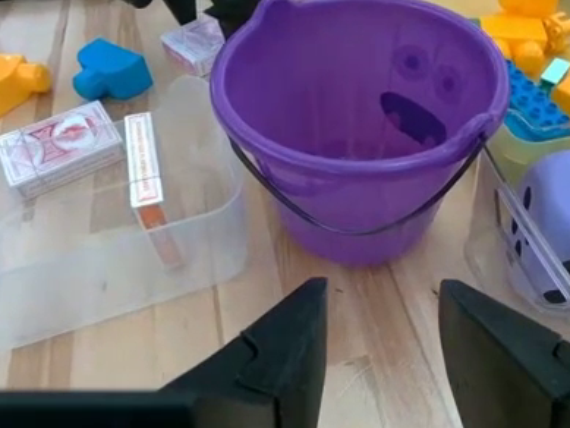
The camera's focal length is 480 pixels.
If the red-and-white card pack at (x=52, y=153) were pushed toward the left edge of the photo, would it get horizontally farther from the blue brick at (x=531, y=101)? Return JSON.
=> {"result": "yes"}
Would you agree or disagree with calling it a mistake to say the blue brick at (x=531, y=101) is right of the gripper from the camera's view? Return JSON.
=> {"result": "disagree"}
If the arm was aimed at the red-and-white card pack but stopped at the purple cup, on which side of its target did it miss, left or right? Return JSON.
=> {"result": "right"}
